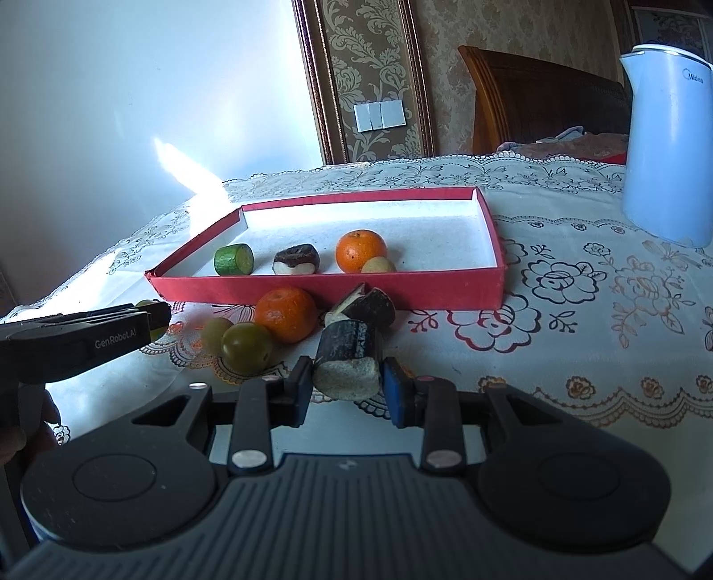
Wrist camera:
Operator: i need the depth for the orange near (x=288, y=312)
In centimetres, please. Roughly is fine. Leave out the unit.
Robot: 21
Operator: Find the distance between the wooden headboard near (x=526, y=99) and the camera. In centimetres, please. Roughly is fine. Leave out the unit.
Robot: 109
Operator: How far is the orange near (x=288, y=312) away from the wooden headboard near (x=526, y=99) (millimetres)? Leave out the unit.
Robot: 1413
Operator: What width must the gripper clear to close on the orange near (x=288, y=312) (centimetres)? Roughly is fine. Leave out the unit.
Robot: 4
